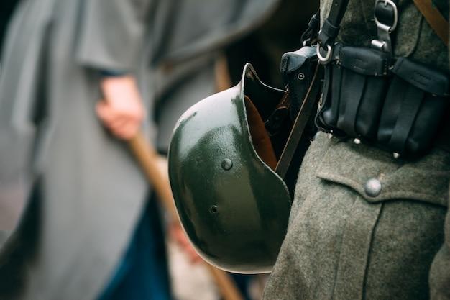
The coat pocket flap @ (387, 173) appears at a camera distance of 1.5 m.
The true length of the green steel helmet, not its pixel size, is 0.3 m.
